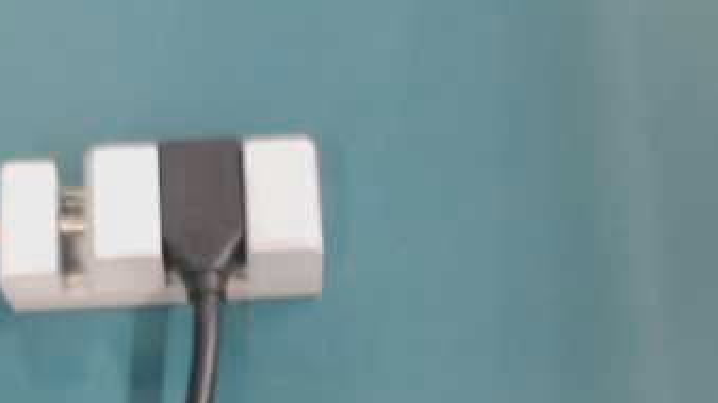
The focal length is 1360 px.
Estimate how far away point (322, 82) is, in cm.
30.8
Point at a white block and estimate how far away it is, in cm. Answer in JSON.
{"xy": [28, 182], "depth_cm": 27.8}
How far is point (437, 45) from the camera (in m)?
0.31
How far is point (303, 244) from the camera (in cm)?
26.4
